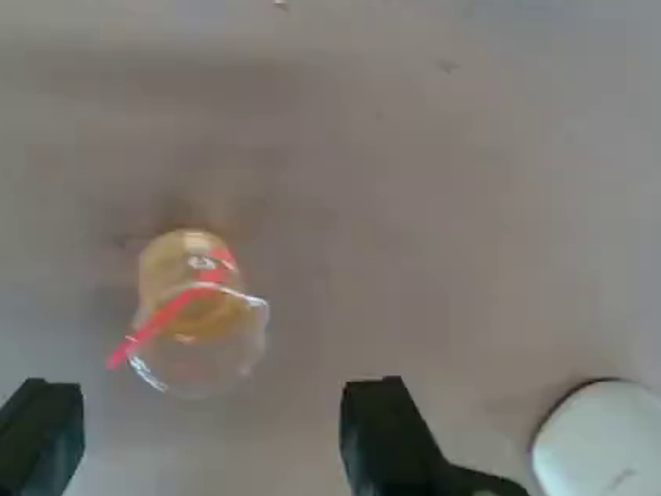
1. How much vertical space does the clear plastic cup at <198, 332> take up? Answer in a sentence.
It stands 9.2 cm high.
